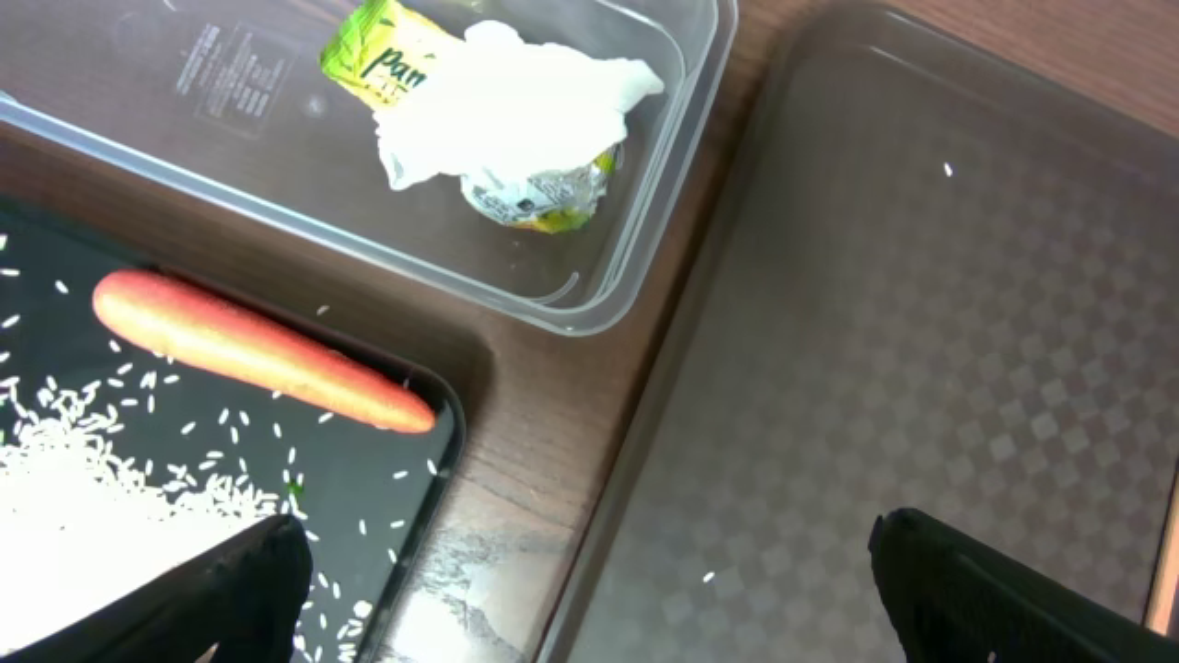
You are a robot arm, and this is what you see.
Is the right half of the image free of the carrot? Yes
Would the NumPy slice img[:, :img.shape[1] // 2] include the carrot? Yes
